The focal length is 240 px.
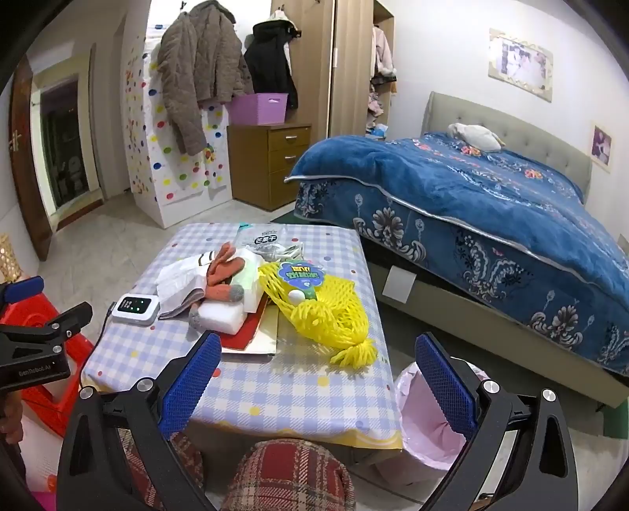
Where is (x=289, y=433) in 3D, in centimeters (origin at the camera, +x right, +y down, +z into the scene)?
(-3.1, 18.5, 22.3)

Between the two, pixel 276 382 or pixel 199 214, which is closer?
pixel 276 382

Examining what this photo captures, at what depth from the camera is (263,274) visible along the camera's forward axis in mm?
327

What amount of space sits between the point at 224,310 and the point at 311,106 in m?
1.611

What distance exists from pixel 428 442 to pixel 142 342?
634mm

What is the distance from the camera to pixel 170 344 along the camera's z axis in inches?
11.58

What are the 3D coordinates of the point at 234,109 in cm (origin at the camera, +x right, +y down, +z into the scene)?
(-57.5, -108.9, 133.9)

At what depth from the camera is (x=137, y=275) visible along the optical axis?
1.040 meters

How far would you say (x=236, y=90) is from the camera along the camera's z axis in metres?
1.257

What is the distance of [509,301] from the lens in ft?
1.578

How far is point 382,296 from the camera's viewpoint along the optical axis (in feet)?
2.473

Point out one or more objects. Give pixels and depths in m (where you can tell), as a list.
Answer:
- blue blanket (491, 219): 0.447 m
- white foam block (221, 314): 0.305 m
- yellow foam fruit net (326, 314)
- white plastic bag (177, 279): 0.348 m
- pink liner (424, 420): 0.475 m
- clear snack wrapper (267, 239)

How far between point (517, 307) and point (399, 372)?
433 mm

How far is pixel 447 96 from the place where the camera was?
5.519 ft

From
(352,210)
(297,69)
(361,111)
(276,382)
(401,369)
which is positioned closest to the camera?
(276,382)

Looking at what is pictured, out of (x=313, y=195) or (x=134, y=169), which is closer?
(x=313, y=195)

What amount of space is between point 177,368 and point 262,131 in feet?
5.015

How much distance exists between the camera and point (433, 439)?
0.432 m
